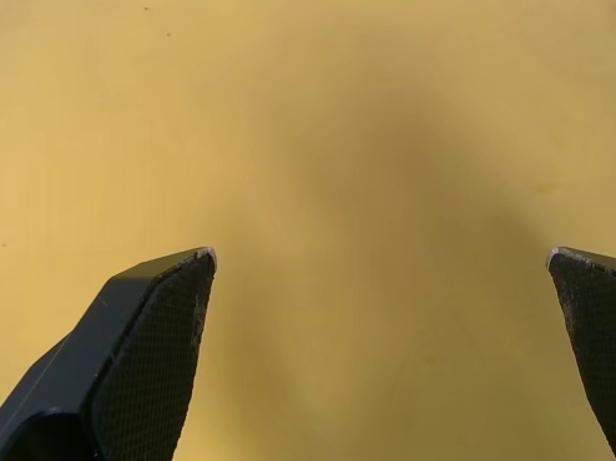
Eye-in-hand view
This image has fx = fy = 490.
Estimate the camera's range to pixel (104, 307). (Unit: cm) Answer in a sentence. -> The range from the camera to pixel (104, 307) is 7.1 cm.
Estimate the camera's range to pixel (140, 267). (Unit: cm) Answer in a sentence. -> The range from the camera to pixel (140, 267) is 9.0 cm.
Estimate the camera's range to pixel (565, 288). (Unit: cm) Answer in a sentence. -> The range from the camera to pixel (565, 288) is 9.4 cm.
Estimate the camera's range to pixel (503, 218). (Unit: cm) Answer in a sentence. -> The range from the camera to pixel (503, 218) is 13.9 cm.
